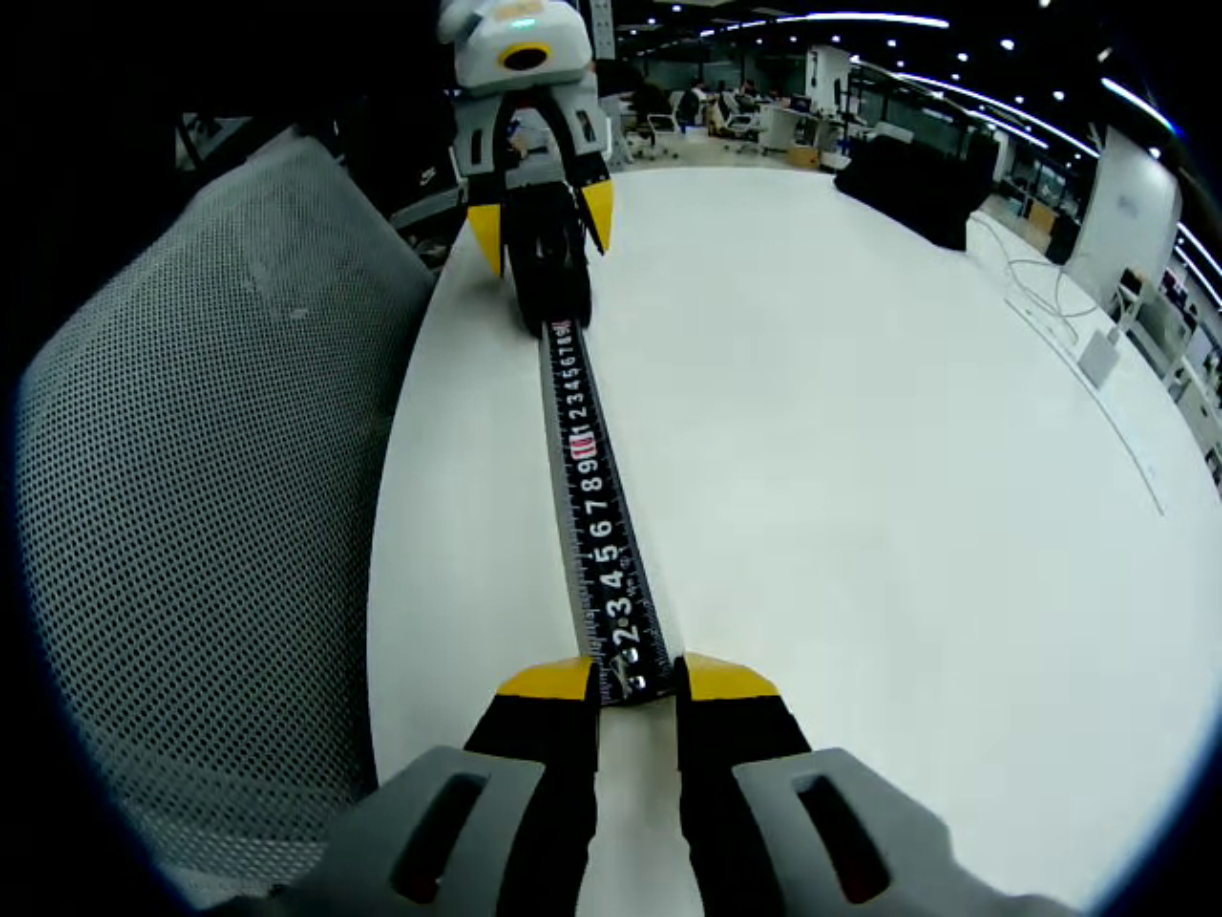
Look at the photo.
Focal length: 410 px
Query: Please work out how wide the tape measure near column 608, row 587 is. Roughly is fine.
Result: 3 cm
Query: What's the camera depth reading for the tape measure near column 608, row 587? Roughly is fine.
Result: 13 cm
